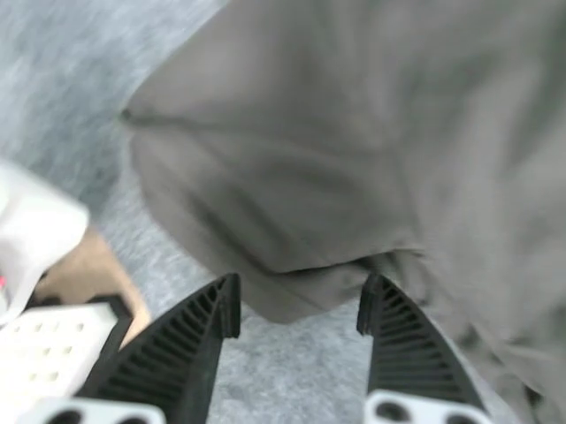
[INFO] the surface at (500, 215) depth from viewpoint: 5.8 inches.
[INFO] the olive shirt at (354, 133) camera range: 6.5 inches.
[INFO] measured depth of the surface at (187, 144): 7.2 inches.
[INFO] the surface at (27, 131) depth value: 7.8 inches.
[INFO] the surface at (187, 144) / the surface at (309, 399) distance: 4.8 inches.
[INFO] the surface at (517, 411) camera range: 6.0 inches.
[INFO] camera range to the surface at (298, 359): 6.6 inches.
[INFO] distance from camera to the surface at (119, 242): 7.3 inches.
